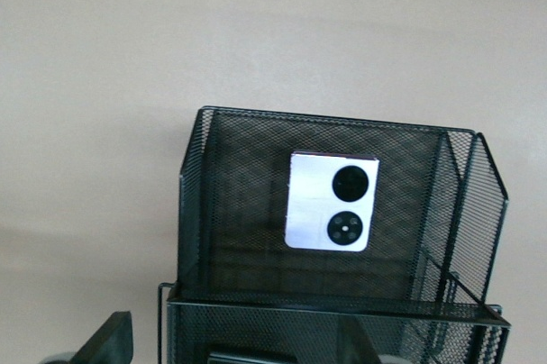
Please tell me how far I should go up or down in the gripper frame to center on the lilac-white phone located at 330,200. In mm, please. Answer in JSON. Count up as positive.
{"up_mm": 38}

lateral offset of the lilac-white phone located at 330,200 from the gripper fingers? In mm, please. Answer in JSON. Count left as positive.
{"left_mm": -72}

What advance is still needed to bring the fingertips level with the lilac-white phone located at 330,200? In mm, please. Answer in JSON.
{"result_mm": 142}

